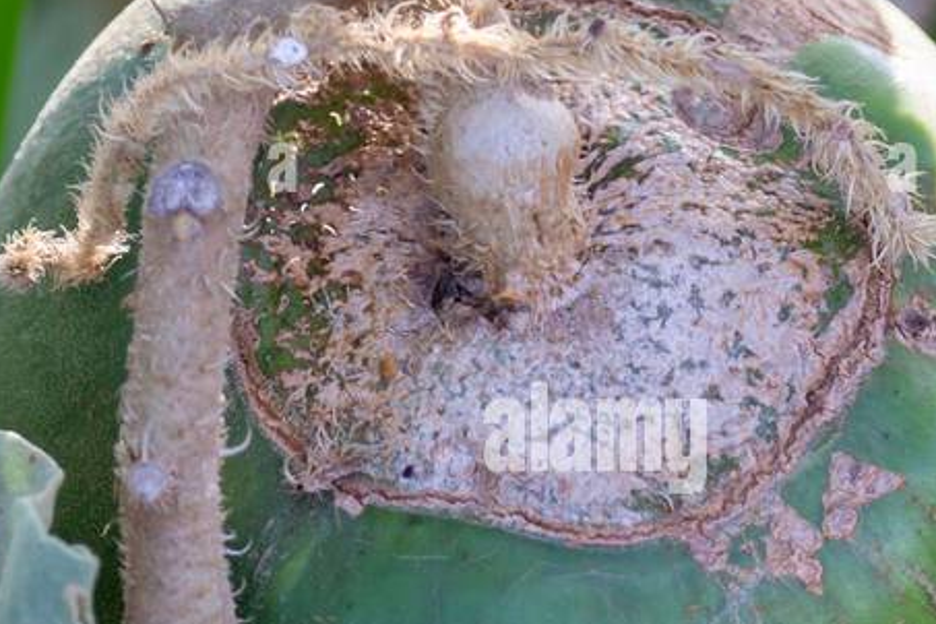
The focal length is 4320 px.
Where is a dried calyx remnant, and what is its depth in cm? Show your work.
Position in the image: (525, 255)
Endpoints: (11, 238), (889, 313)
Span in pixels = √((889 - 11)² + (313 - 238)²) = 881 px
Actual span ≈ 4.9 cm
Distance = focal length · actual span / span in pixels = 4320 · 4.9 / 881 = 24.0 cm
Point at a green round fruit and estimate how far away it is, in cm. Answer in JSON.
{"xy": [618, 457], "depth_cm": 23.7}
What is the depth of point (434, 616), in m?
0.235
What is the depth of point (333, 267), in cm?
24.3
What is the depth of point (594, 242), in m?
0.242
